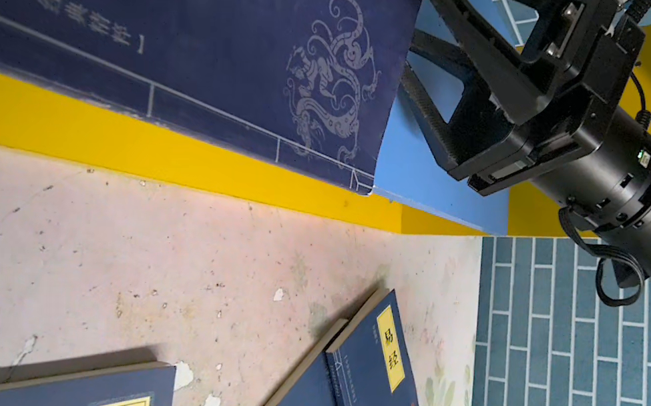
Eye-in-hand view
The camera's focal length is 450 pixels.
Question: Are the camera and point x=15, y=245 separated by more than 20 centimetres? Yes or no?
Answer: yes

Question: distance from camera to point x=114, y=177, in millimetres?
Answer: about 297 millimetres

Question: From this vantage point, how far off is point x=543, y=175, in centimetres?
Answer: about 20.2 centimetres

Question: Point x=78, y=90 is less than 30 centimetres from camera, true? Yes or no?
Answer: yes

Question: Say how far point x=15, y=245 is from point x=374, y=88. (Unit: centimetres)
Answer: about 18.9 centimetres

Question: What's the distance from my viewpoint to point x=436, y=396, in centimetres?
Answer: about 64.6 centimetres

